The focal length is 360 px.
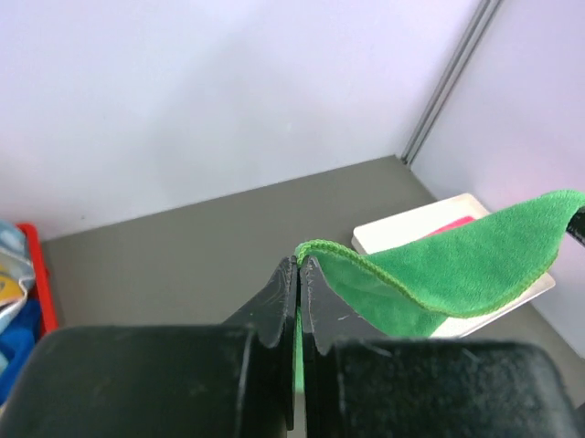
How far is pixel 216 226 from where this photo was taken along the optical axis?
2.550ft

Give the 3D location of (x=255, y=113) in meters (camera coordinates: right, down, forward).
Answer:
(-0.082, -0.208, 0.699)

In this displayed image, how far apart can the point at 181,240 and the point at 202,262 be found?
6.9 centimetres

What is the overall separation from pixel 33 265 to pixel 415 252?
0.62 metres

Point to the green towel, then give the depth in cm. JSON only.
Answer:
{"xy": [457, 265], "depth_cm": 23.0}

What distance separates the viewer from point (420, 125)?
38.97 inches

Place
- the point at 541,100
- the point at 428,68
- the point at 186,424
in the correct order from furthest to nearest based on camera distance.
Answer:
the point at 428,68 > the point at 541,100 > the point at 186,424

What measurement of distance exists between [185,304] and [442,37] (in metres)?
0.78

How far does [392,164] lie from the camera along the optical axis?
102.1cm

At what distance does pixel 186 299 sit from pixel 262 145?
13.93 inches

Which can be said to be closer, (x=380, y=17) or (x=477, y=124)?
(x=380, y=17)

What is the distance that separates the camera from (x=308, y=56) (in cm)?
65.6

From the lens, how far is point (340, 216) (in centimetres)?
85.8

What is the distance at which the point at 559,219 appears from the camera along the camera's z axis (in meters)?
0.21

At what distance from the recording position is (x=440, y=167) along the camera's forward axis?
1.00 meters

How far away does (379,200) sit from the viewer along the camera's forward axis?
919 mm

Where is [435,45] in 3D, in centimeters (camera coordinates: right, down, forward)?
(30.8, -38.9, 78.8)

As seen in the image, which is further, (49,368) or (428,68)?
(428,68)
